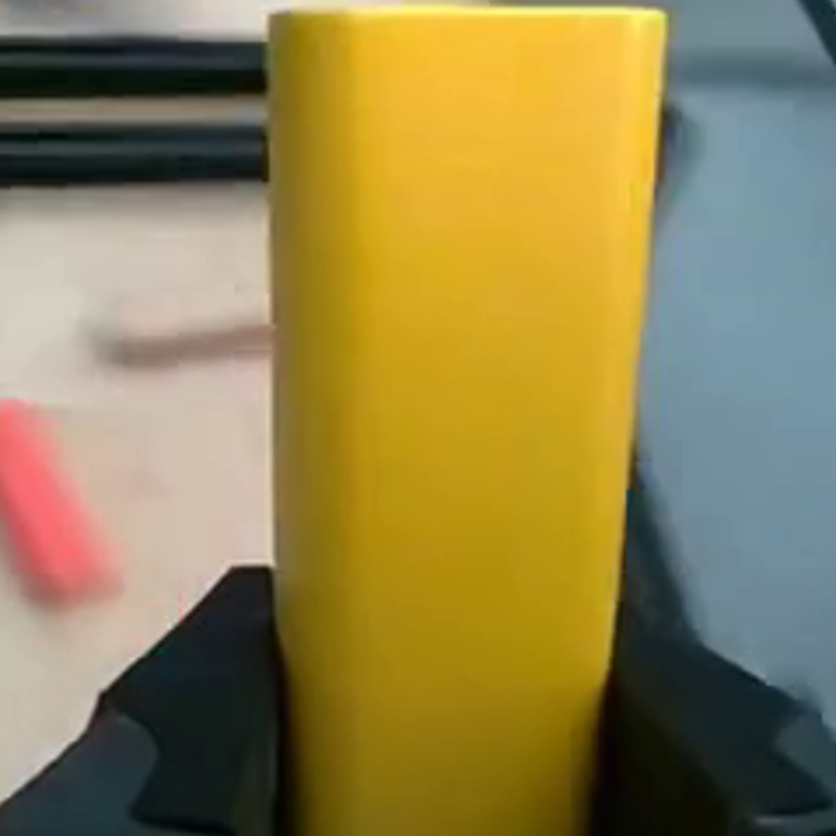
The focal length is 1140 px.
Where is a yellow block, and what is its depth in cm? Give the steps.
Pixel: (463, 456)
Edge pixels: (274, 526), (624, 526)
Size in the image = 624 - 274 = 350 px
Real size ≈ 2.5 cm
Distance = focal length * real size / size in the image = 1140 * 2.5 / 350 = 8.1 cm
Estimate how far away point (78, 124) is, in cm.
48.9
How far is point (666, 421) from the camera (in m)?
1.528
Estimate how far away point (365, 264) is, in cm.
7.2
